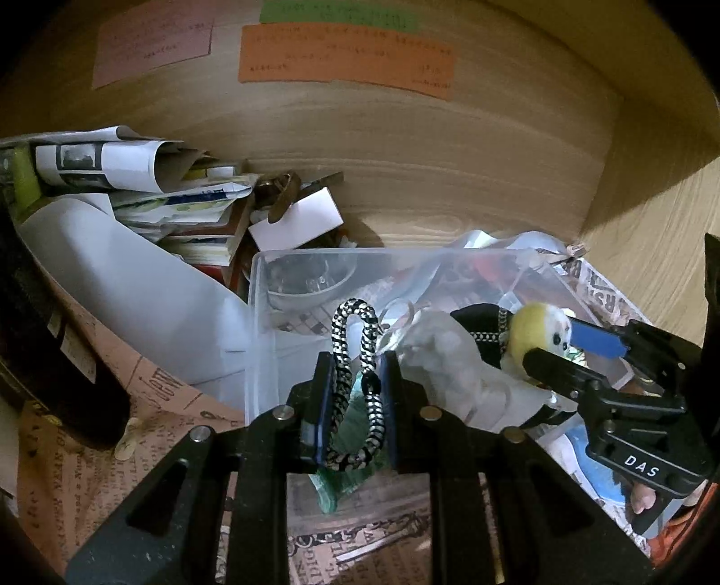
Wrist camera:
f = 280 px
How long would a straight line from the newspaper-covered bench at (135, 396) to point (570, 220) be, in inches? -> 23.5
If you measured from the camera, would point (515, 283) or point (250, 143) be closer? -> point (250, 143)
For this image, determine the depth of point (301, 178). I need it in inches. -> 10.2
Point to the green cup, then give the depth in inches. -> can't see any green cup
